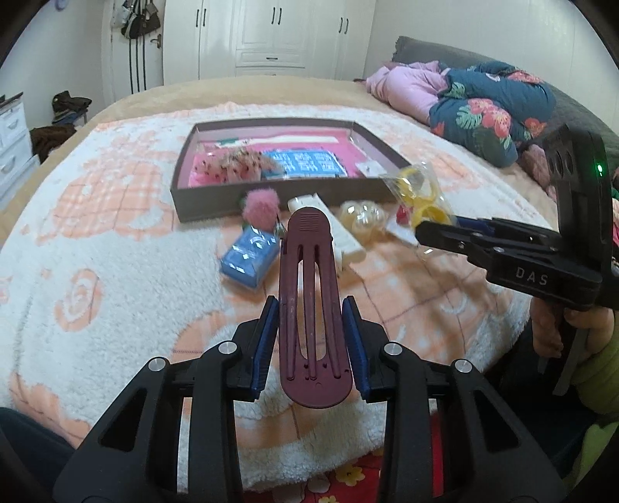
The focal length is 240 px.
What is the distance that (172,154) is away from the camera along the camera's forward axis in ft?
1.04

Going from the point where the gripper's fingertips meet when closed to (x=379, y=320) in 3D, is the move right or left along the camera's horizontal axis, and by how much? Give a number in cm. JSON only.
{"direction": "right", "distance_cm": 5.2}

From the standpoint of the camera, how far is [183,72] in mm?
1745

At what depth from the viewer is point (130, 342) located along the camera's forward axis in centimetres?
12.2

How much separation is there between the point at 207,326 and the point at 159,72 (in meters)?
3.27

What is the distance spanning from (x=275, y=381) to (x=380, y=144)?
374 mm

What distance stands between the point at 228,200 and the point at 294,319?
0.499 feet

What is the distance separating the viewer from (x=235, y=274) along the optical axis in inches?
6.29

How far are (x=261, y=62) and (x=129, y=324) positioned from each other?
2796 mm

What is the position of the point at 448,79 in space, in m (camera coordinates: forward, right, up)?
(0.610, 0.520, 0.625)

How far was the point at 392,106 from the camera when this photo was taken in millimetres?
899

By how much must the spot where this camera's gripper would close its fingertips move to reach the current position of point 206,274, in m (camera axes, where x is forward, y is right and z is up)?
(0.044, -0.081, 0.013)

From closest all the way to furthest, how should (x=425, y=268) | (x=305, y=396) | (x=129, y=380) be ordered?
(x=305, y=396) < (x=129, y=380) < (x=425, y=268)

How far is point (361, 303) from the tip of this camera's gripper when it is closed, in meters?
0.06

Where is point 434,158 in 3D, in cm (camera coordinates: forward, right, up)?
(45.5, 28.0, 19.8)

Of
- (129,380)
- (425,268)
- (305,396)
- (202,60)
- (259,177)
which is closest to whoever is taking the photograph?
(305,396)

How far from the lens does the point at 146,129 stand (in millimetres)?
411

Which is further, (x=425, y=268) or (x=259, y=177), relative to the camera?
(x=259, y=177)

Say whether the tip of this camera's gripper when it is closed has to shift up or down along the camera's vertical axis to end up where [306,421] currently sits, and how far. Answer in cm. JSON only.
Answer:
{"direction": "down", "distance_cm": 7.1}

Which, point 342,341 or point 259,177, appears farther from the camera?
point 259,177

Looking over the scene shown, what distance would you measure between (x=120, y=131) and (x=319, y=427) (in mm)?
693

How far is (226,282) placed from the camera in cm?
17.3

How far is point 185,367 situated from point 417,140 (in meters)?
0.64

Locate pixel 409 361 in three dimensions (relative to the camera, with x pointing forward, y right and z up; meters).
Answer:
(0.070, 0.034, -0.039)

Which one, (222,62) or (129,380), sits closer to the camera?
(129,380)

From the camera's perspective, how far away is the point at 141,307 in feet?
0.47

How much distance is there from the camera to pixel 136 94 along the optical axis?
93.4 cm
